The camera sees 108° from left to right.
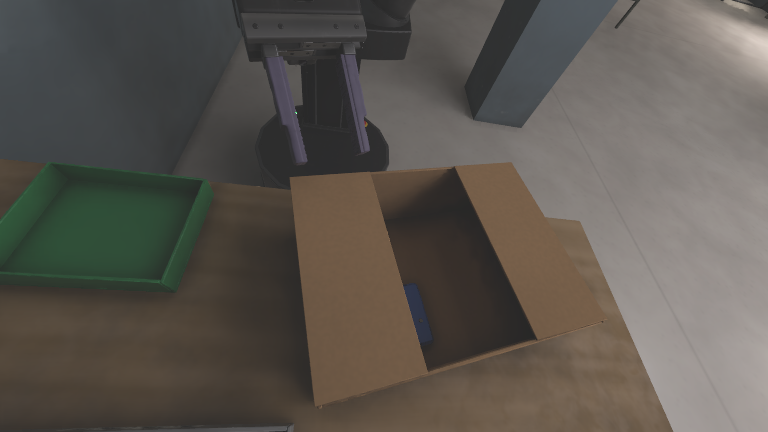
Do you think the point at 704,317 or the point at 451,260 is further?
the point at 704,317

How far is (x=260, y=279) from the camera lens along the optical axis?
0.398 metres

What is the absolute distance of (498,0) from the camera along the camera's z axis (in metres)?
3.408

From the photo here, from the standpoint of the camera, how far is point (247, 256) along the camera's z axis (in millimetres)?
412

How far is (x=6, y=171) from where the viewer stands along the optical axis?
40.9 cm

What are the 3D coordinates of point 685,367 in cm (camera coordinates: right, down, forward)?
(140.0, 70.3, 131.6)

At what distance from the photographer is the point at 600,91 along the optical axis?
2651mm

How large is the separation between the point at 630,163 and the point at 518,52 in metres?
1.298

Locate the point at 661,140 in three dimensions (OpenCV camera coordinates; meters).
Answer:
(2.336, -0.636, 2.387)

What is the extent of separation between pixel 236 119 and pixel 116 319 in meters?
1.503

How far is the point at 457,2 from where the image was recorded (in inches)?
123.05

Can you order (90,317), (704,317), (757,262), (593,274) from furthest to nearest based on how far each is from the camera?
1. (757,262)
2. (704,317)
3. (593,274)
4. (90,317)

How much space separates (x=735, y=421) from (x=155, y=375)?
211.8 centimetres

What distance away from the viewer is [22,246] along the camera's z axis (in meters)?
0.358

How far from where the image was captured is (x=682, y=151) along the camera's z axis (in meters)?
2.358

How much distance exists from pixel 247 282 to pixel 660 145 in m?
3.218

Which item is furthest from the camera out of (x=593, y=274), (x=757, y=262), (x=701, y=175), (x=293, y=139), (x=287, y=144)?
(x=701, y=175)

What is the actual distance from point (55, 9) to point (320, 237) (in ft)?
3.507

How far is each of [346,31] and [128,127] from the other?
1.188 m

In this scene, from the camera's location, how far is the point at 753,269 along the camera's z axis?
176.1 cm

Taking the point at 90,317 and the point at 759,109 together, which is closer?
the point at 90,317

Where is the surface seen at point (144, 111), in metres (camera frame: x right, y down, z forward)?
(-0.937, -0.409, 1.110)

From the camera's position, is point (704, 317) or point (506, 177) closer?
point (506, 177)
